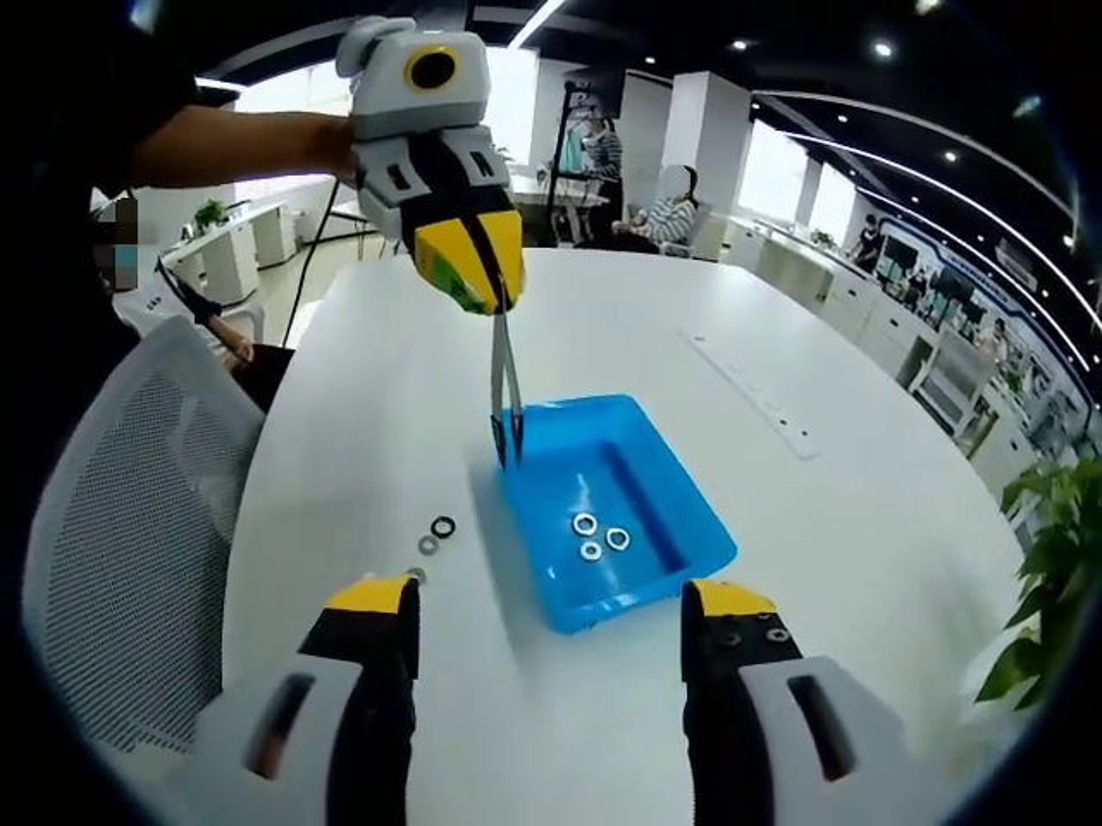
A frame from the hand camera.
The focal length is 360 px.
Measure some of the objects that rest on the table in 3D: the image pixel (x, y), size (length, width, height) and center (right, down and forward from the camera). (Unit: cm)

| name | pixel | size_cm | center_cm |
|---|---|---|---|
| blue plastic tray | [603, 456] | [16.9, 12.7, 5.2] | [3.4, 6.4, 25.0] |

